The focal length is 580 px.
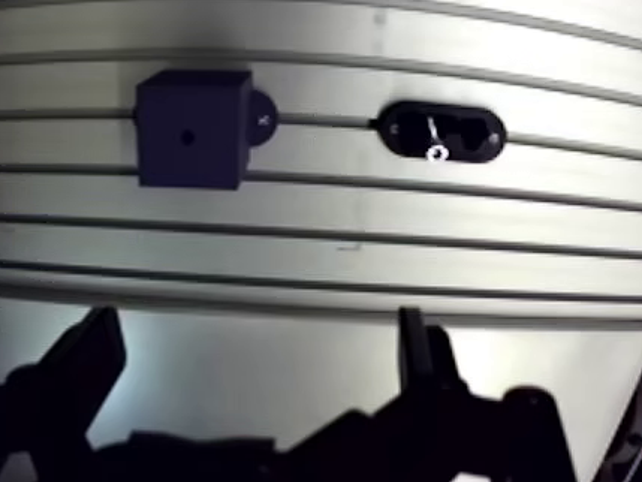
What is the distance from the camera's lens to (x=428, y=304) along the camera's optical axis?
0.525m

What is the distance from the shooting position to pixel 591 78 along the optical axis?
17.03 inches

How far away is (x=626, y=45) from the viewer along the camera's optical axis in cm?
42.5

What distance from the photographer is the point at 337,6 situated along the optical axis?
16.38 inches

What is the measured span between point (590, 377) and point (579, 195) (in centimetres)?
20.5

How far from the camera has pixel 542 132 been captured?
45.5 centimetres

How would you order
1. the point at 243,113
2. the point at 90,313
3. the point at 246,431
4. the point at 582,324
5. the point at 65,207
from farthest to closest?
the point at 246,431 → the point at 582,324 → the point at 65,207 → the point at 243,113 → the point at 90,313

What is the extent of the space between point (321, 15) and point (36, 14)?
0.789ft

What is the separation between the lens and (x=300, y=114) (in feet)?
1.509

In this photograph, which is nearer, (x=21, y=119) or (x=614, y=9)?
(x=614, y=9)

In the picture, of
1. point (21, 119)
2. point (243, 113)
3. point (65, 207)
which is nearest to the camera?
point (243, 113)

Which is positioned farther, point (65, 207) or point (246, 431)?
point (246, 431)

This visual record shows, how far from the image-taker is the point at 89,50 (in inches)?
17.11

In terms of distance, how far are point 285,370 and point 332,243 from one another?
139 mm

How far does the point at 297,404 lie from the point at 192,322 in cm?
13.7

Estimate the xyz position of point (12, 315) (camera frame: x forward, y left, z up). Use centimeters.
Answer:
(52.2, 31.6, -7.3)

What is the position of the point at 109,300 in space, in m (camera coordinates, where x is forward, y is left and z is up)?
(0.518, 0.201, -0.055)

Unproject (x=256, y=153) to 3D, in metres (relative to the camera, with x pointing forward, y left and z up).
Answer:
(0.467, 0.053, 0.072)

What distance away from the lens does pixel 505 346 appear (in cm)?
53.1

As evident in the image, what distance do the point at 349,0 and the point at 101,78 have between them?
0.212 metres

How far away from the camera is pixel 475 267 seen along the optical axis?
0.509m

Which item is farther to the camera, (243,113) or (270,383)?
(270,383)

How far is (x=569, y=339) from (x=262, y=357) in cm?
30.4
